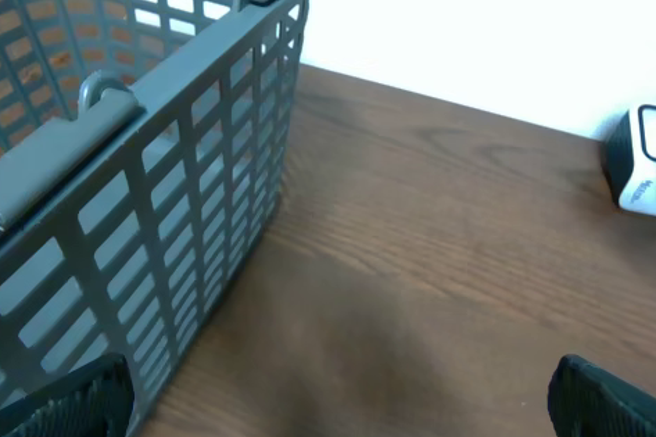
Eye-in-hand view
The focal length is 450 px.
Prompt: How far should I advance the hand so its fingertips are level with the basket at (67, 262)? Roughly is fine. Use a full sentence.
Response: The fingertips would draw even with the basket after a forward move of 0.06 m.

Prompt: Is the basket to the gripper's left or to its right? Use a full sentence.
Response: For alignment with the basket, the direction of travel is left.

